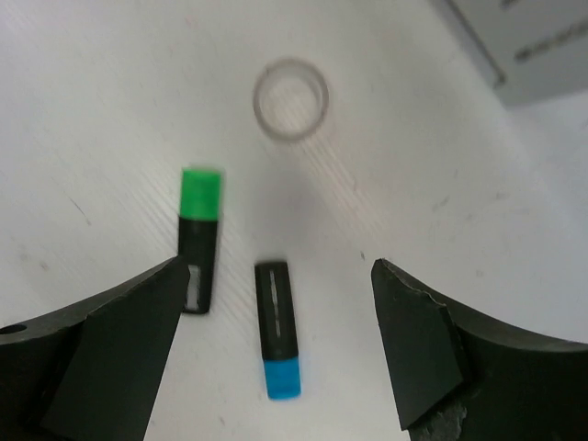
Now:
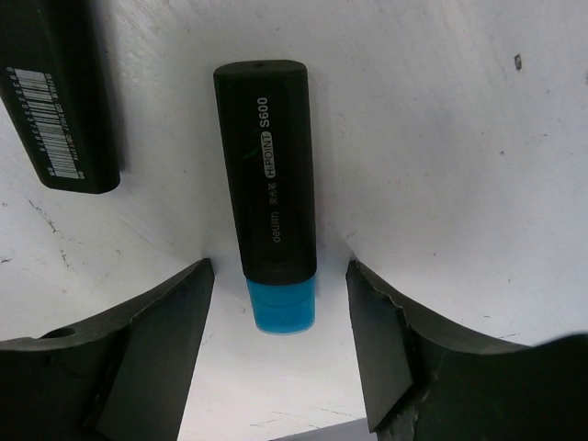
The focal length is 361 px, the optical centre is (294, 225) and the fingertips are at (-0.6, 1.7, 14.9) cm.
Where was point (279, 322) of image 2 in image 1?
[282, 389]
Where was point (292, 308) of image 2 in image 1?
[288, 377]
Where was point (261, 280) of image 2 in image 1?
[271, 358]
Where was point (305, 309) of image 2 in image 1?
[295, 379]
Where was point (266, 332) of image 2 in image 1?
[275, 400]
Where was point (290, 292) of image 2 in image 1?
[286, 366]
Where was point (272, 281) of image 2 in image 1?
[276, 358]
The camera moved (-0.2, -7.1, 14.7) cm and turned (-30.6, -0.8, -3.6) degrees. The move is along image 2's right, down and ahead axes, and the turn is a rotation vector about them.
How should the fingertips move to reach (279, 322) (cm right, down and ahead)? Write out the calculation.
Match in image 1: (282, 389)
Lens distortion: small
Without the rotation = (282, 389) rotated by (30.6, 0.8, 3.6) degrees = (284, 185)
Shift in y = 185 - 322 = -137 px
Pixels from centre = 185 - 225 = -40 px
Depth = (focal length * move down - pixels from centre * move ahead) / shift = (361 * (-7.1) - (-40) * 14.7) / (-137) = (-2563.1 - (-588)) / (-137) = -1975.1 / (-137) = 14.4 cm
Right of the camera = (x - centre x) * depth / focal length = (279 - 294) * 14.4 / 361 = -0.6 cm
Down from the camera = (y - centre y) * depth / focal length = (322 - 225) * 14.4 / 361 = 3.9 cm
Offset = (right, down, depth) - fingertips = (-0.6, 3.9, 14.4) - (-0.6, 1.7, 14.9) = (0.0, 2.2, -0.5) cm
Would closing now pinch that exact spot? yes
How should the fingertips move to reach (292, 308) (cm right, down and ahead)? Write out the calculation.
Match in image 1: (288, 377)
Lens distortion: small
Without the rotation = (288, 377) rotated by (30.6, 0.8, 3.6) degrees = (290, 175)
Shift in y = 175 - 308 = -133 px
Pixels from centre = 175 - 225 = -50 px
Depth = (focal length * move down - pixels from centre * move ahead) / shift = (361 * (-7.1) - (-50) * 14.7) / (-133) = (-2563.1 - (-735)) / (-133) = -1828.1 / (-133) = 13.7 cm
Right of the camera = (x - centre x) * depth / focal length = (292 - 294) * 13.7 / 361 = -0.1 cm
Down from the camera = (y - centre y) * depth / focal length = (308 - 225) * 13.7 / 361 = 3.1 cm
Offset = (right, down, depth) - fingertips = (-0.1, 3.1, 13.7) - (-0.6, 1.7, 14.9) = (0.5, 1.4, -1.2) cm
Would closing now pinch that exact spot? yes
